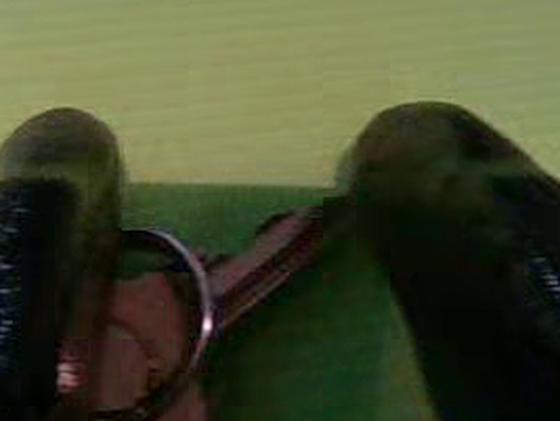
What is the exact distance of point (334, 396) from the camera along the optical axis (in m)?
0.100

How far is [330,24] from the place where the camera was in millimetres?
123

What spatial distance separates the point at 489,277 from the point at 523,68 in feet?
0.207

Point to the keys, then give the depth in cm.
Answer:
(149,346), 9.6 cm

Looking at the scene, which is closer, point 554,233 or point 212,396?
point 554,233

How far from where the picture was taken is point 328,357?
0.343 feet

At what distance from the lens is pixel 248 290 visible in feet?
0.336

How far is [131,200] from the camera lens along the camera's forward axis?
0.102 meters

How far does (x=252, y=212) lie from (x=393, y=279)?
1.8 cm

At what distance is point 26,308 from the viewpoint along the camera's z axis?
6.3 cm

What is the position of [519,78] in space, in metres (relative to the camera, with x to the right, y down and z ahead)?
(0.035, -0.020, 0.126)

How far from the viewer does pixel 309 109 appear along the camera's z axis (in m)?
0.114

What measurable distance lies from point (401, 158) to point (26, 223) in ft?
0.143

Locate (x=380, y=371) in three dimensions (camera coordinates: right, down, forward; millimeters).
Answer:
(11, 18, 102)

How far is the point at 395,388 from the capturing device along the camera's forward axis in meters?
0.101

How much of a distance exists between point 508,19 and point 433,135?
0.150ft

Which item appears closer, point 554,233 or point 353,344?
point 554,233
